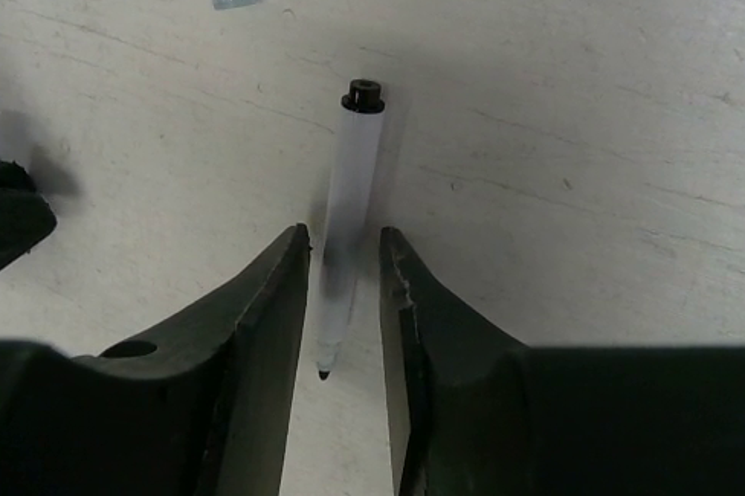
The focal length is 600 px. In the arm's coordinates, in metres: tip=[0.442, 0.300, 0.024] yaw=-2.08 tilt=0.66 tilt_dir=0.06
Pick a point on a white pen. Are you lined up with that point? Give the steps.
White pen: at (362, 116)
Spot straight below the gripper: (343, 241)
Gap right in the image ≈ 0.007 m
Gap up in the image ≈ 0.034 m
Image right, in the arm's axes = (cos(yaw), sin(yaw)) = (cos(-2.08), sin(-2.08)) = (-0.487, -0.873)
Image up, in the arm's axes = (-sin(yaw), cos(yaw)) = (0.873, -0.487)
Move = gap right × image right + gap up × image up = 0.007 × (-0.487, -0.873) + 0.034 × (0.873, -0.487) = (0.026, -0.023) m
New position = tip + move = (0.442, 0.300) + (0.026, -0.023) = (0.468, 0.277) m
Distance to move = √(0.026² + (-0.023)²) = 0.035 m
Lined up (within 0.02 m)? 0.035 ≥ 0.02, so no
